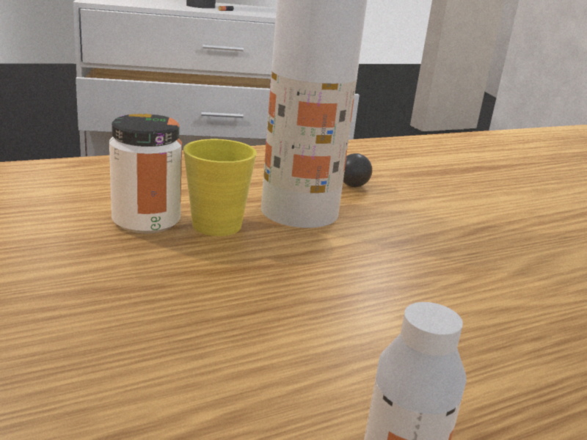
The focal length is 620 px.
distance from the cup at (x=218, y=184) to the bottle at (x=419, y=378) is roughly 329 mm
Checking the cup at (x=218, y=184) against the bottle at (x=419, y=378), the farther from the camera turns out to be the cup.
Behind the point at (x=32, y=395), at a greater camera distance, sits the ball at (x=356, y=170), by 366 mm.
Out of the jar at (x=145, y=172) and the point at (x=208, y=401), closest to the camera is the point at (x=208, y=401).
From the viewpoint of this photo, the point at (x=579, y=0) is 1823 mm away.
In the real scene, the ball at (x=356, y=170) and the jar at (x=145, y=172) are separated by 281 mm, point to point.
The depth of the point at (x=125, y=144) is 575 mm.
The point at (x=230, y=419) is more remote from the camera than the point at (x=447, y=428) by 61 mm.
